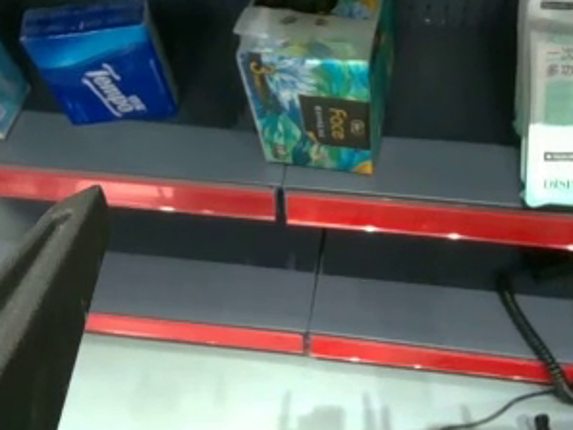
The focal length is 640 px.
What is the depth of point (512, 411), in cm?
111.4
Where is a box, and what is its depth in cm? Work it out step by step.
Location: (93, 43)
Endpoints: (41, 71), (162, 55)
Span in the image = √((162 - 41)² + (71 - 55)²) = 122 px
True span ≈ 14.4 cm
Distance from the camera = focal length × true span / span in the image = 640 × 14.4 / 122 = 75.5 cm
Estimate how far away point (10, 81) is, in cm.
82.4
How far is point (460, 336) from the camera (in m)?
1.053
